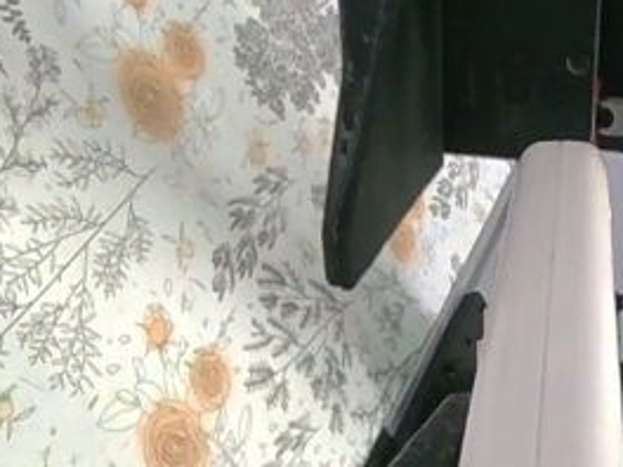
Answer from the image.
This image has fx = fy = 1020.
Prompt: Order the point at (123,258) and the point at (487,281) by distance to the camera: which is closest?
Response: In the depth comparison of the point at (123,258) and the point at (487,281), the closer one is the point at (123,258).

Prompt: Checking: how far is the point at (487,281) from the point at (123,258)? Give it in centimetres.
Response: The estimated distance from the point at (123,258) to the point at (487,281) is 36.1 centimeters.

Prompt: Checking: how far is the point at (166,199) from the point at (442,260)? Give it in centimetres.
Response: The vector from the point at (166,199) to the point at (442,260) has a length of 27.0 centimeters.

Prompt: Which object, the point at (178,1) or the point at (475,291), has more distance to the camera?
Response: Seen from the camera, of the point at (178,1) and the point at (475,291) the further one is the point at (475,291).

Prompt: How far apart, point to point, are the point at (178,1) and the point at (154,156)? Give it in centimetres.
Response: The actual distance between the point at (178,1) and the point at (154,156) is close to 9.6 centimeters.

Prompt: Tell me the distance from the viewpoint to the point at (166,199). Give it in centimetres.
Response: By my estimate, the point at (166,199) is 52.5 centimeters from the camera.

Prompt: What's the camera's distance to the point at (442,260)? Give it in centimetres.
Response: The z-distance from the camera to the point at (442,260) is 73.9 centimeters.

Prompt: Where along the depth axis is the point at (154,156), counting from the camera? Give it in centimetres.
Response: Relative to the camera, the point at (154,156) sits at a depth of 52.8 centimeters.

